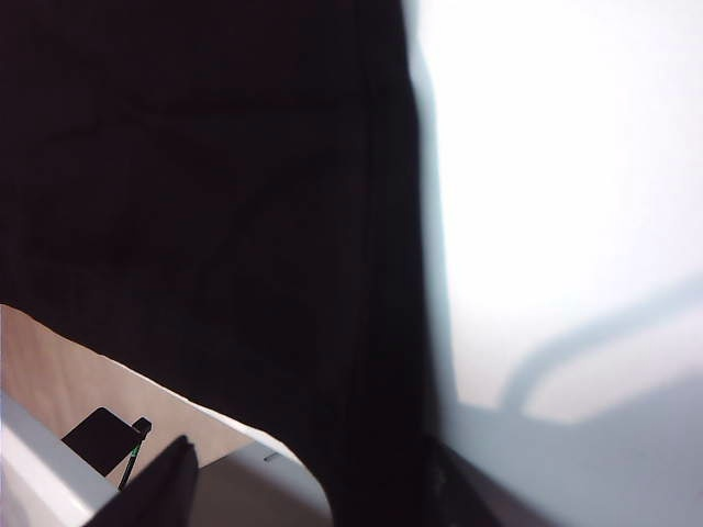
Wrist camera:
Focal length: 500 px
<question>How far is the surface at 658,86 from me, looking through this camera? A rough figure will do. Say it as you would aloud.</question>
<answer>Sixty-eight millimetres.</answer>
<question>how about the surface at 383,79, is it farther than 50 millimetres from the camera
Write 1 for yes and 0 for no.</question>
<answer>1</answer>
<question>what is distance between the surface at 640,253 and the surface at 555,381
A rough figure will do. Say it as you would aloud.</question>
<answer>Twenty-eight millimetres.</answer>
